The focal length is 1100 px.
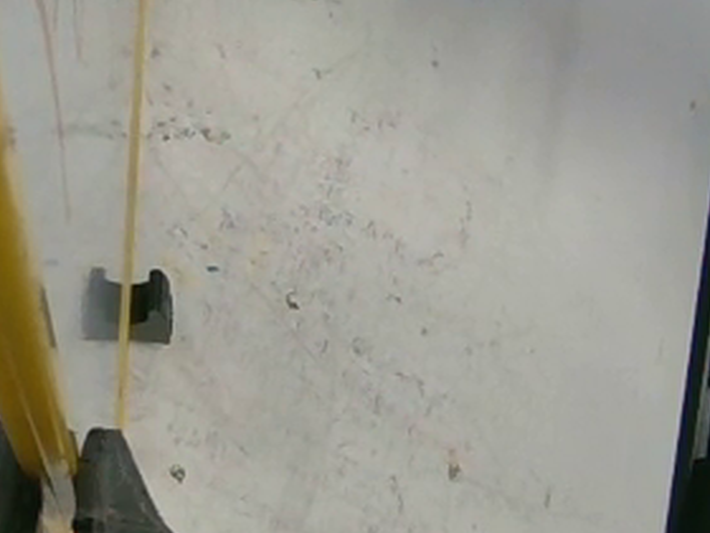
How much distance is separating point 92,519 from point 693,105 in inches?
19.68

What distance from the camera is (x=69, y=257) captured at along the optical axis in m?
0.323

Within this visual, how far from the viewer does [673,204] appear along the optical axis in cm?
52.3

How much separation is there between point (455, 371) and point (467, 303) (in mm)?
29

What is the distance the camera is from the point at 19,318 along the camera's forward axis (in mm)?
76

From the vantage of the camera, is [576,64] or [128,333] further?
[576,64]

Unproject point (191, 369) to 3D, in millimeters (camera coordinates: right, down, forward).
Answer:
(-52, 32, 346)

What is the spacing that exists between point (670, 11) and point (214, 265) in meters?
0.309

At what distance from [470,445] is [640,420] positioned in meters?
0.090

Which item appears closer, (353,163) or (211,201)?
(211,201)

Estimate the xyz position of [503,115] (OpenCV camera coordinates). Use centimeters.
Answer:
(5.7, -6.1, 47.8)

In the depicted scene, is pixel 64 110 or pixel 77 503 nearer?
pixel 77 503

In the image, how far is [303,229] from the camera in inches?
15.47

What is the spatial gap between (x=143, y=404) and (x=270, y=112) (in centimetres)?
12.6

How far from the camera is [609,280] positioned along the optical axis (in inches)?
18.91

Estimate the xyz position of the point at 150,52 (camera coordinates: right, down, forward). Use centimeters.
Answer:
(-7.1, -7.5, 38.0)

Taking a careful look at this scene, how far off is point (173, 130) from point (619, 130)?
225 mm

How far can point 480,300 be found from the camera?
43.2 cm

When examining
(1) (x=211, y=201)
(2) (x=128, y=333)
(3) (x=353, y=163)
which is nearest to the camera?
(2) (x=128, y=333)

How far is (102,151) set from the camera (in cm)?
34.8

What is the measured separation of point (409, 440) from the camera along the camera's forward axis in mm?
388

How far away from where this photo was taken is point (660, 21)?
56.8 centimetres

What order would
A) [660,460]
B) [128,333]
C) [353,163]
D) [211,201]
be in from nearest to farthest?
[128,333] < [211,201] < [353,163] < [660,460]
